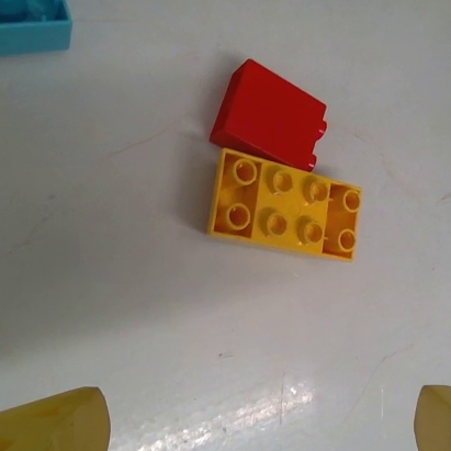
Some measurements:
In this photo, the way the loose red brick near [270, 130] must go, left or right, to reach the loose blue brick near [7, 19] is left.
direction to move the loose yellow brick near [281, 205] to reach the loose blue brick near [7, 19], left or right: left
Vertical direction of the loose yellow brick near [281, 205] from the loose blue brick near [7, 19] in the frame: down
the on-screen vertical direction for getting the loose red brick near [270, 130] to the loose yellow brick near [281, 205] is down
